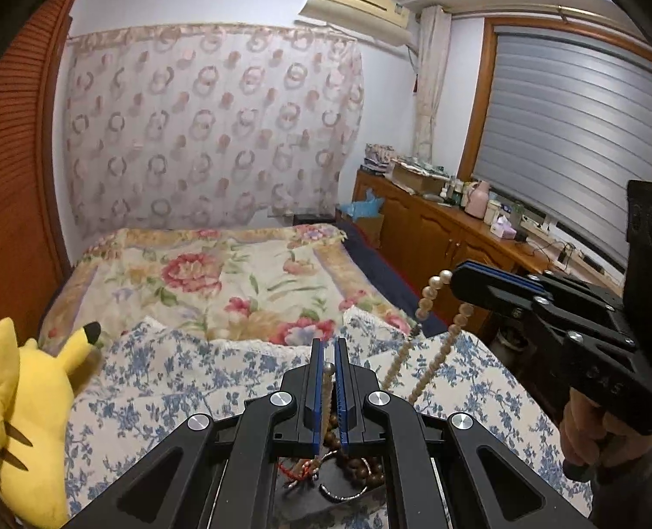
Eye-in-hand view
distance from point [459, 343] to point [450, 363]?
1) 0.03 m
2) 0.06 m
3) 0.12 m
4) 0.23 m
Answer: 2
How far back from the lens is point [459, 343]?
1) 0.43 m
2) 0.28 m
3) 0.19 m
Answer: 1
What's the as-the-crow-flies distance from point [232, 184] to point [461, 373]?
1) 1.01 m
2) 0.54 m
3) 1.89 m
4) 3.51 m
Answer: 3
Is point [232, 184] nearer than 3 m to the camera or not?
1) No
2) Yes
Answer: 2
Give the depth of point [450, 363] relative to the camera.
1) 0.18 m
2) 0.38 m
Answer: 2
